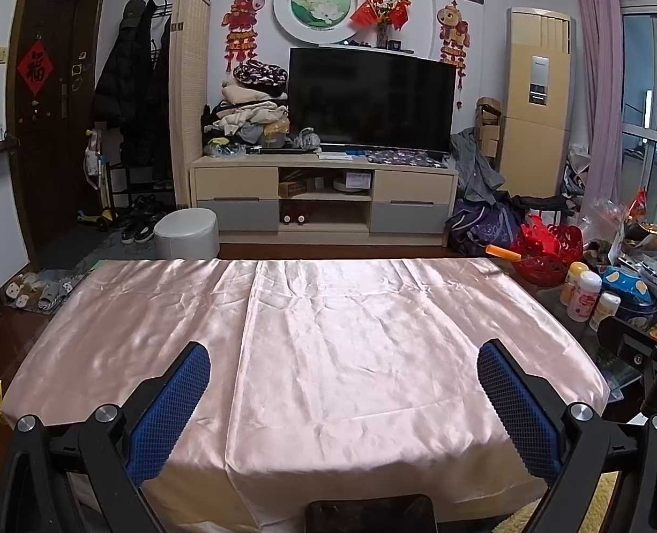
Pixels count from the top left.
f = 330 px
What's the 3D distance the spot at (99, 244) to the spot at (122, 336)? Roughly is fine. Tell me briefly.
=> Approximately 5 ft.
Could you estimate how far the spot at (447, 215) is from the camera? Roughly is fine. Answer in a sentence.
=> It's roughly 6 ft from the lens.
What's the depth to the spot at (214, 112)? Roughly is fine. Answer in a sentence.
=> Its depth is about 6 ft.
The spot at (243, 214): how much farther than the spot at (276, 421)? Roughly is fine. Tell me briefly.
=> Estimated 5 ft.
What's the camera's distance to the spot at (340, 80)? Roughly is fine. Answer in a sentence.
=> It's roughly 6 ft from the lens.
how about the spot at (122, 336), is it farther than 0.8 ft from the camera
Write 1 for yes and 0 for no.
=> 1
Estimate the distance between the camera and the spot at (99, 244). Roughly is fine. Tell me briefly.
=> Roughly 6 ft.
